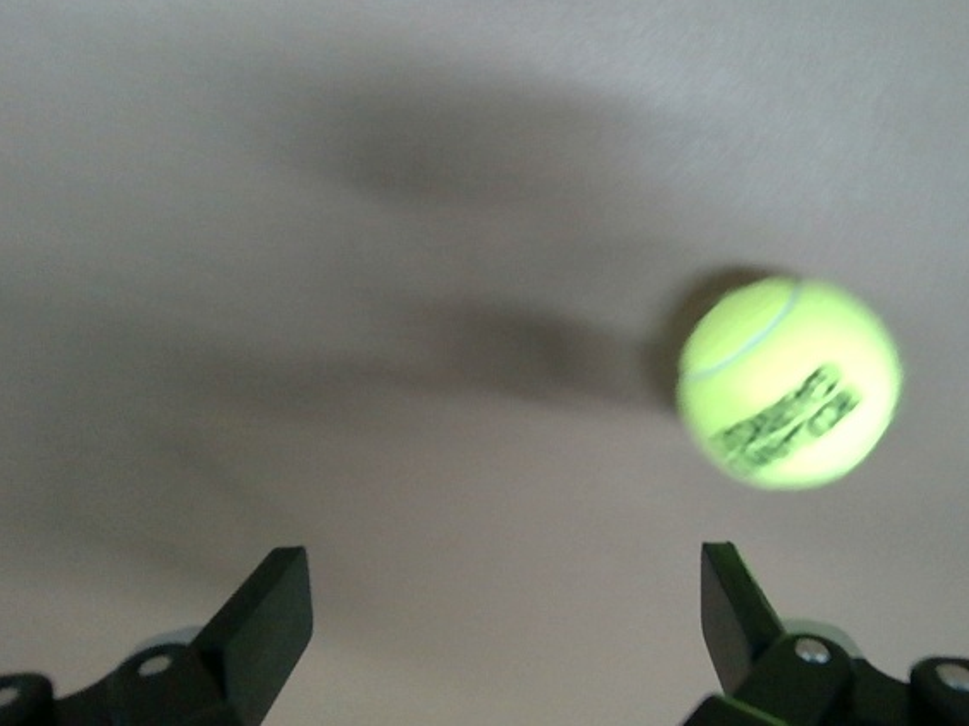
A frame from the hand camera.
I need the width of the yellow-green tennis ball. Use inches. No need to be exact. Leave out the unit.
3

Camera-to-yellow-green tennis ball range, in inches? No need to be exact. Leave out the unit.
7

